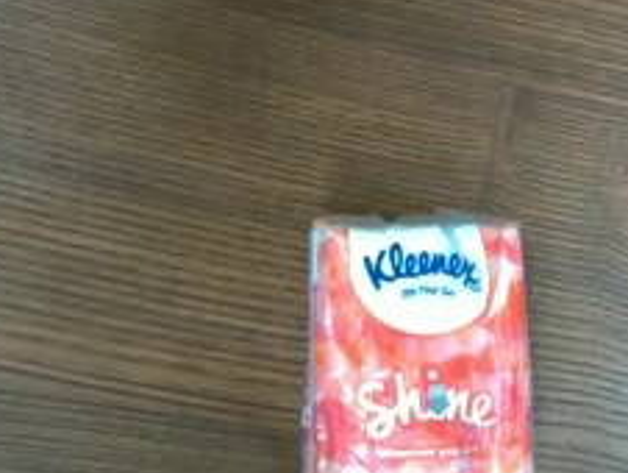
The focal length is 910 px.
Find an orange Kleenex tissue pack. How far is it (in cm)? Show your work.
Position in the image: (418, 385)
Edges: (307, 384), (529, 374)
Size in the image = sqrt((529 - 307)**2 + (384 - 374)**2) = 222 px
Real size ~ 5.2 cm
Distance from the camera = focal length * real size / size in the image = 910 * 5.2 / 222 = 21.3 cm
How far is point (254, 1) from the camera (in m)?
0.23
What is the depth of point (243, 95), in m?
0.23
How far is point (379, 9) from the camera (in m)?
0.24
